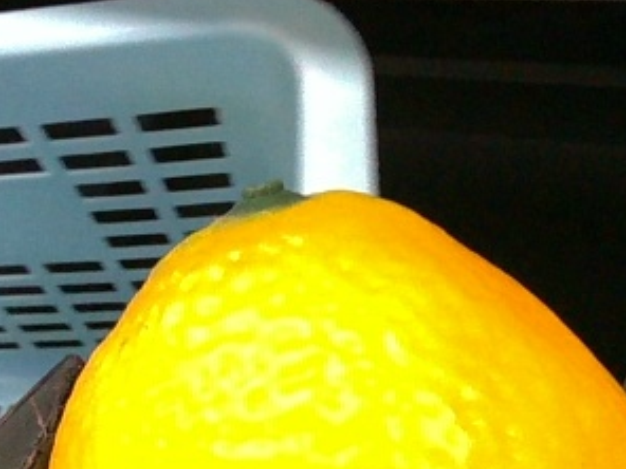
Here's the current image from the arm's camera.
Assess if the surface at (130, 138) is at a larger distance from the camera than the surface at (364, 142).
yes
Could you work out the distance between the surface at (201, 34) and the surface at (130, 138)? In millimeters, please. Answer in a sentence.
As the crow flies, the surface at (201, 34) to the surface at (130, 138) is 45 mm.
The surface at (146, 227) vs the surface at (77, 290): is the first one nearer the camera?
yes
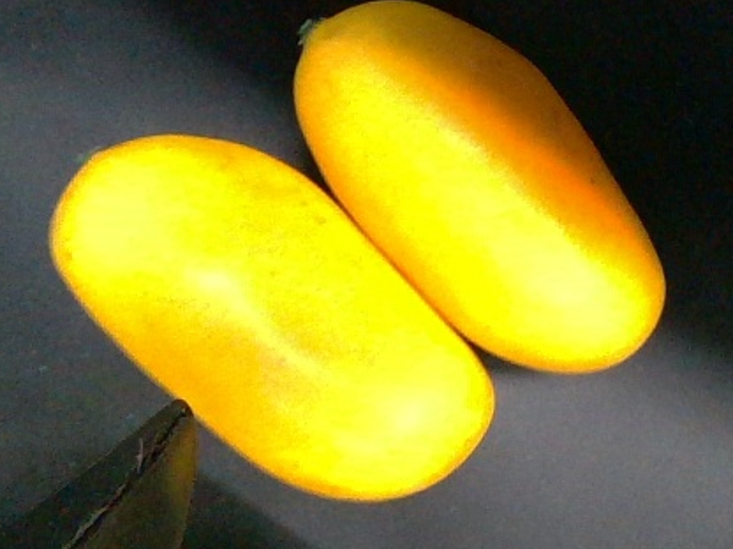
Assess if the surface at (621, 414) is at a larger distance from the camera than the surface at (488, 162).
yes
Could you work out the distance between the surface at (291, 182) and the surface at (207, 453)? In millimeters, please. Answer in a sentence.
As the crow flies, the surface at (291, 182) to the surface at (207, 453) is 83 mm.
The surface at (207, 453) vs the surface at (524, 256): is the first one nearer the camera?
no
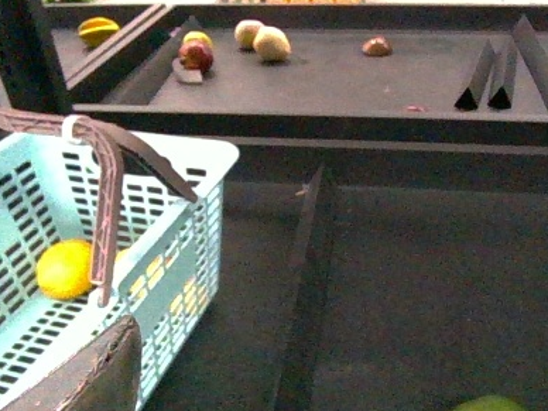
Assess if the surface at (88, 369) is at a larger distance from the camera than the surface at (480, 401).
no
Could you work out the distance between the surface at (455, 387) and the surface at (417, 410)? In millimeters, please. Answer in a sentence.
As the crow flies, the surface at (455, 387) to the surface at (417, 410) is 52 mm.
